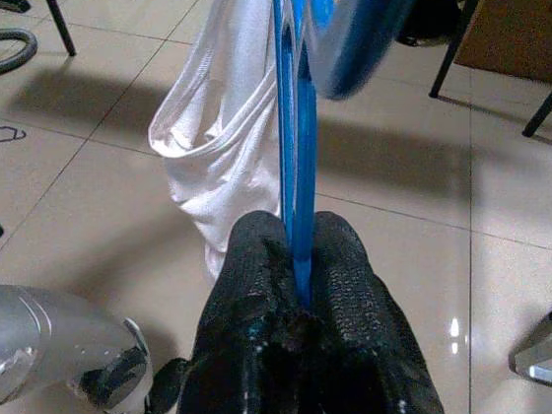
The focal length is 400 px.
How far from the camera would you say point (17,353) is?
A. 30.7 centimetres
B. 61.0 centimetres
A.
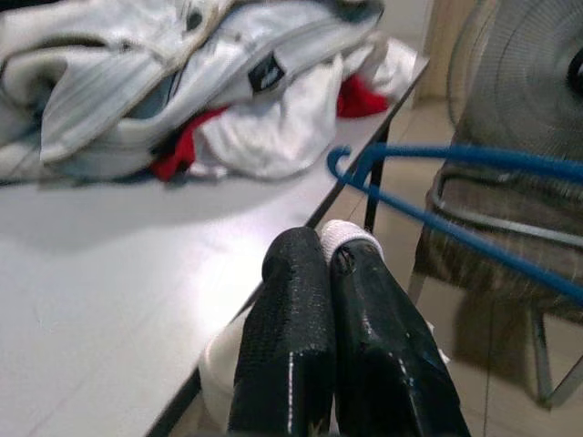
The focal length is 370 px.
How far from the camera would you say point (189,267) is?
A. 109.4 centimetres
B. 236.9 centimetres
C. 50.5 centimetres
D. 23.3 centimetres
D.
